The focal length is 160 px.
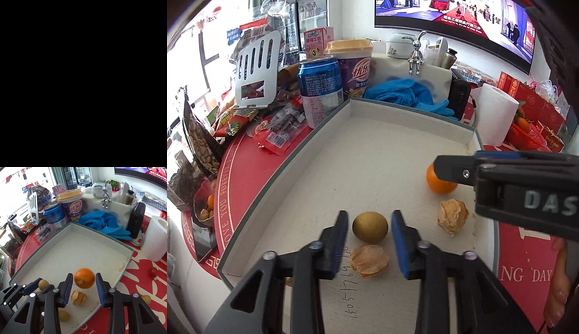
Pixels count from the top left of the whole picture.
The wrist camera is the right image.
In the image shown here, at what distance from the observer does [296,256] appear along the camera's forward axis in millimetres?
66

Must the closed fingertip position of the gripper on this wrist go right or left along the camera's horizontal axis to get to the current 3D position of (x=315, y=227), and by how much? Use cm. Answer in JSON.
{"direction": "left", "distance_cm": 4.9}

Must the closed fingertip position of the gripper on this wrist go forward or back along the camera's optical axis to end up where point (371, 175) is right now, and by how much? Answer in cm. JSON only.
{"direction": "forward", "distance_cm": 4.3}

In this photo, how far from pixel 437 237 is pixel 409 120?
0.565 feet

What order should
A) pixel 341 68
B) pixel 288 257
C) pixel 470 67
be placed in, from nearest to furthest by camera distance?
pixel 288 257
pixel 341 68
pixel 470 67

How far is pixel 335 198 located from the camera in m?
0.154

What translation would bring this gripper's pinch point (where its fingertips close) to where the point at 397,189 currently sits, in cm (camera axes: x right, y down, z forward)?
(3.0, -2.0, 3.1)

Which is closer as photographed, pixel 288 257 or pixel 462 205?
pixel 288 257

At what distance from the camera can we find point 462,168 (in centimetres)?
9.1

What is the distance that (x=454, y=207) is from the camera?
0.395ft

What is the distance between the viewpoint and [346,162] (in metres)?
0.186

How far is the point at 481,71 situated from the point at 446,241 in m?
1.972

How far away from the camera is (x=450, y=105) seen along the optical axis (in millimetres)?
248

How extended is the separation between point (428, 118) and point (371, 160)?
0.111 metres

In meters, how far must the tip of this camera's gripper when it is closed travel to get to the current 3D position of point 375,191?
0.036

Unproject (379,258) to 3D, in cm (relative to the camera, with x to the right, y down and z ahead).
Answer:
(0.7, 5.7, 9.8)

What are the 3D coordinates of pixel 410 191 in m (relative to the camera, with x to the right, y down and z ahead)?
(0.043, 0.017, 0.161)

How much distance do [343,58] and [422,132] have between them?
16.8cm

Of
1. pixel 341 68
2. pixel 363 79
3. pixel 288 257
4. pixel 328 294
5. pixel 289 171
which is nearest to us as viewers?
pixel 288 257

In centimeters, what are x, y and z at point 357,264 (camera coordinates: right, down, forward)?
(-0.8, 6.0, 9.4)

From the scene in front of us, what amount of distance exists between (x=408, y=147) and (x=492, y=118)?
0.167 meters

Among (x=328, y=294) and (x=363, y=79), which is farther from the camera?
(x=363, y=79)

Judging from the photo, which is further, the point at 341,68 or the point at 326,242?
the point at 341,68

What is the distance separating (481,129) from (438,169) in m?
0.203

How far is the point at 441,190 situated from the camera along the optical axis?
0.143 metres

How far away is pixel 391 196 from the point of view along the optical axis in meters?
0.156

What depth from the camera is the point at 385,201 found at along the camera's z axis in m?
0.153
